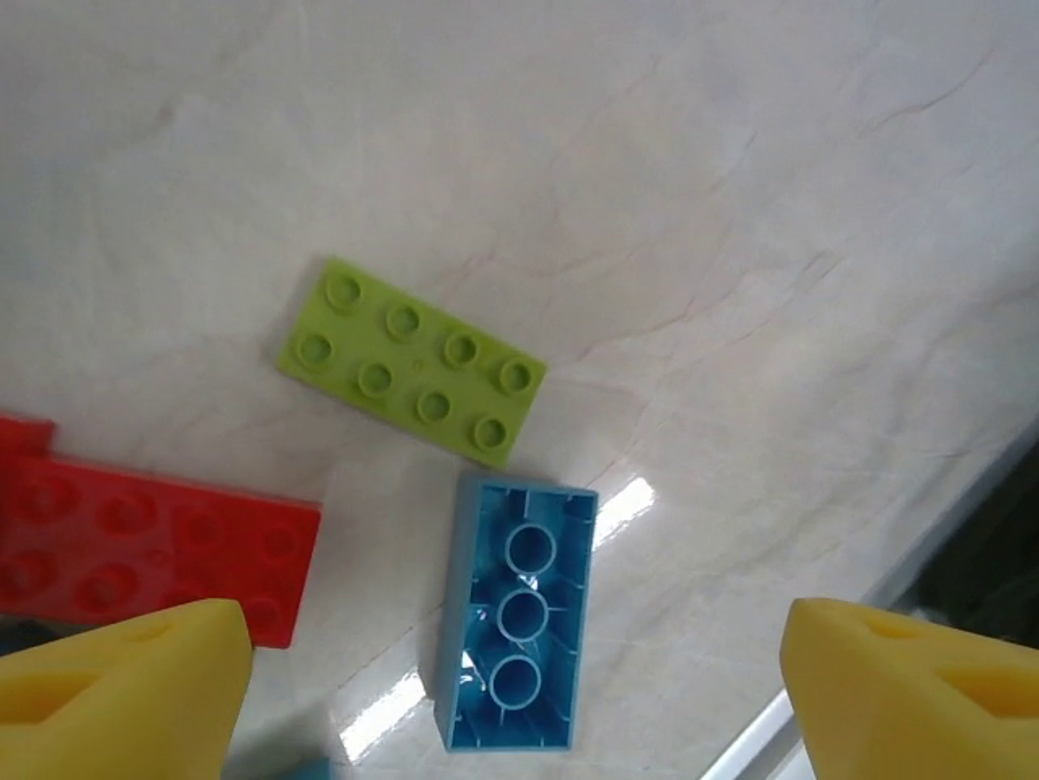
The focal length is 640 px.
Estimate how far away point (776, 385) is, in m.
0.204
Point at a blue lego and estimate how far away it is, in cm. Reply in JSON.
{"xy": [521, 543], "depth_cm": 16.1}
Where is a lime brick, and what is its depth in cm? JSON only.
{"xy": [369, 345], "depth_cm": 16.0}
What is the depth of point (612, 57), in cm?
19.3
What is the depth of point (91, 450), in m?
0.150
